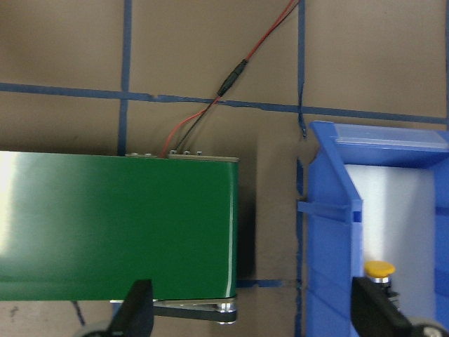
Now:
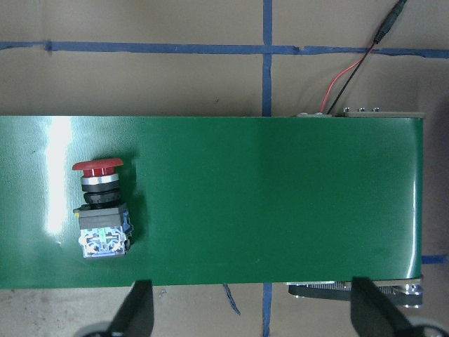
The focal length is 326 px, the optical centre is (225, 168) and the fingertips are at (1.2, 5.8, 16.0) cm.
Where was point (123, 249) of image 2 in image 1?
out of view
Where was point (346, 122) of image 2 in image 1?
[167, 163]
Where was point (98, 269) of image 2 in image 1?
out of view
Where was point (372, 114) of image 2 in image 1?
[191, 157]
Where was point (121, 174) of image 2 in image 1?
out of view
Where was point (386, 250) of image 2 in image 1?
[204, 273]
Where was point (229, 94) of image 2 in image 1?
[87, 132]
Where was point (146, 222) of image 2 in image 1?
out of view
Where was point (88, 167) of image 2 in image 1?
out of view
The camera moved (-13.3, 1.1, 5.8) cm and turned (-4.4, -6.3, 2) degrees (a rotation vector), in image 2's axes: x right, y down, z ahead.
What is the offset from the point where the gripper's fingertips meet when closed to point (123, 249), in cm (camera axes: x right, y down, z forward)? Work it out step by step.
Match in image 1: out of view, so can't triangulate
Depth: about 27.3 cm
Right of the camera = (x - centre x) * depth / focal length = (123 - 225) * 27.3 / 326 = -8.5 cm
Down from the camera = (y - centre y) * depth / focal length = (249 - 168) * 27.3 / 326 = 6.8 cm
Offset = (right, down, depth) - fingertips = (-8.5, 6.8, 27.3) - (1.2, 5.8, 16.0) = (-9.7, 1.0, 11.3) cm
Between the fingers? no
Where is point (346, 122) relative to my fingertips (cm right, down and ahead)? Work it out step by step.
Match in image 1: (167, 163)
Lens distortion: small
With the camera's turn undone = (167, 163) rotated by (4.4, 6.3, -2) degrees = (203, 139)
Parallax in x = 203 - 346 = -143 px
Pixels from centre = 203 - 225 = -22 px
Depth = (focal length * move right - pixels from centre * move ahead) / parallax = (326 * (-13.3) - (-22) * 5.8) / (-143) = (-4335.8 - (-127.6)) / (-143) = -4208.2 / (-143) = 29.4 cm
Right of the camera = (x - centre x) * depth / focal length = (346 - 225) * 29.4 / 326 = 10.9 cm
Down from the camera = (y - centre y) * depth / focal length = (122 - 168) * 29.4 / 326 = -4.1 cm
Offset = (right, down, depth) - fingertips = (10.9, -4.1, 29.4) - (1.2, 5.8, 16.0) = (9.7, -9.9, 13.4) cm
Between the fingers? no
